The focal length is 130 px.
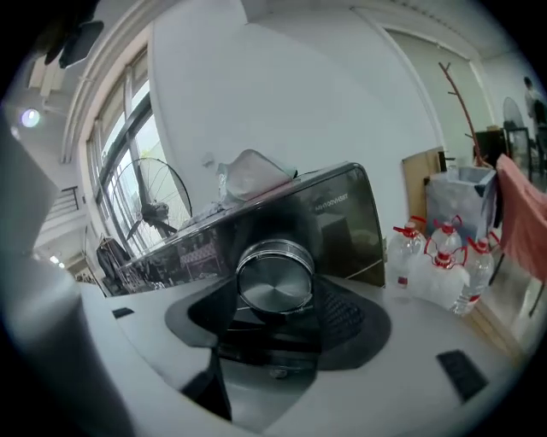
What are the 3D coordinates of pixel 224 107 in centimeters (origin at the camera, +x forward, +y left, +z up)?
(94.4, 45.9, 99.6)

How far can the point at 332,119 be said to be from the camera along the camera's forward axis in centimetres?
89.9

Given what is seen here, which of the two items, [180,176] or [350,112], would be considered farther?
[180,176]

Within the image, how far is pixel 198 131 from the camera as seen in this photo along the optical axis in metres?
1.029

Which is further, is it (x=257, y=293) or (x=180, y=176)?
(x=180, y=176)

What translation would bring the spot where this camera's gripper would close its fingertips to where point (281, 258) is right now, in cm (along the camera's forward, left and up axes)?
(0.4, -1.4, 1.5)

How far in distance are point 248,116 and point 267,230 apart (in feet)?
4.053

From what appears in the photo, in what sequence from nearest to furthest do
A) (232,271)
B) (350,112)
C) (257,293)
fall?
(257,293)
(232,271)
(350,112)

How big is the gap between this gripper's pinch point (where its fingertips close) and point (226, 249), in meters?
0.056

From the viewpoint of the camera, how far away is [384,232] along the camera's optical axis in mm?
1126

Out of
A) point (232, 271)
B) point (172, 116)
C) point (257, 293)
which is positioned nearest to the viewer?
point (257, 293)

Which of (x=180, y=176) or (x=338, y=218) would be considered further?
(x=180, y=176)

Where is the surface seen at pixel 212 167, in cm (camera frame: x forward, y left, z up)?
(113.5, 59.5, 46.2)

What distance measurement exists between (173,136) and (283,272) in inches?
67.03

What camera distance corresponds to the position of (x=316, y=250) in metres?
0.132

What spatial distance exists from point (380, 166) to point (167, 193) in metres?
2.128

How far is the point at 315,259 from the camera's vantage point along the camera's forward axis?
5.24 inches

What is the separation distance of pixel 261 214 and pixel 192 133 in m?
1.467

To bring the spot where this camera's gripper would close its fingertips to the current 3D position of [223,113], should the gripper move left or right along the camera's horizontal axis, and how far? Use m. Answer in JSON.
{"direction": "left", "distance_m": 0.459}

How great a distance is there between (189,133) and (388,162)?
1983mm

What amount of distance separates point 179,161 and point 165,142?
332 millimetres

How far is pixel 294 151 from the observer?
40.50 inches

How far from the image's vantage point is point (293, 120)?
94.3 cm

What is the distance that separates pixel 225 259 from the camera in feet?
0.449

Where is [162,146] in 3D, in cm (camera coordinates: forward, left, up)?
(107.6, 124.8, 77.7)

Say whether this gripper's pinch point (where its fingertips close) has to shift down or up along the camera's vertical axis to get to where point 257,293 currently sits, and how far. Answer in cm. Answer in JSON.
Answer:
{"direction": "down", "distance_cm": 2.4}

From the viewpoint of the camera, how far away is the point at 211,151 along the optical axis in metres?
1.085
